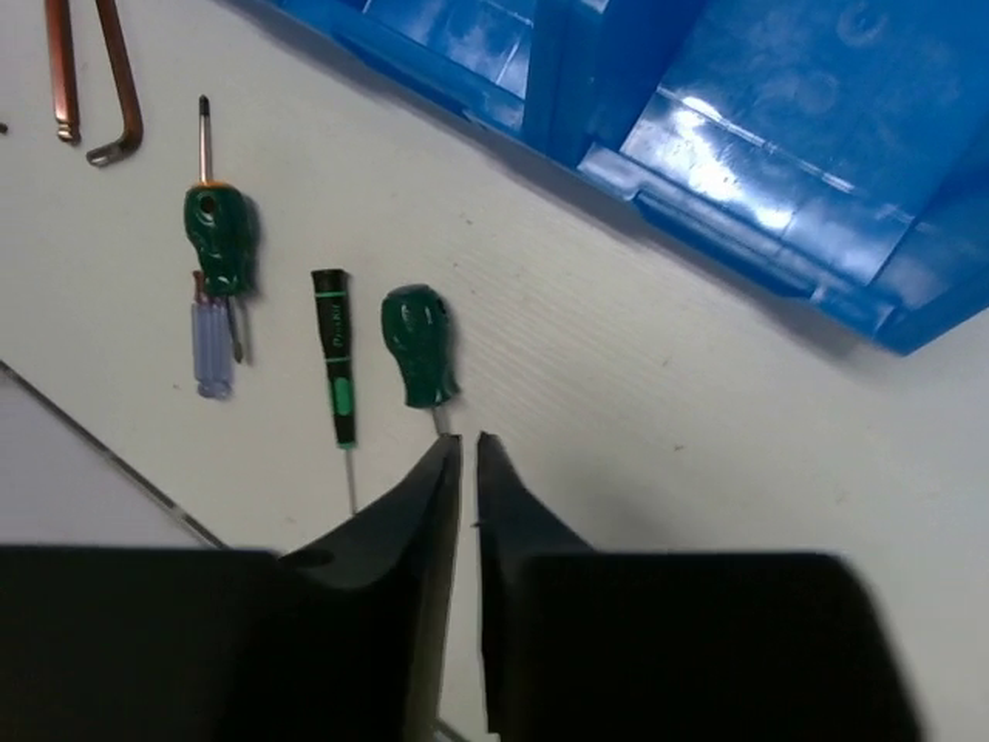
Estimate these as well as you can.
Cropping away the half of the image with the black-green screwdriver at x=328, y=282, which half would be kept, right or left?
Right
Would a rightward sideways sweep of the gripper, in the camera's view, be the direction that could clip the black-green screwdriver at x=328, y=282?
No
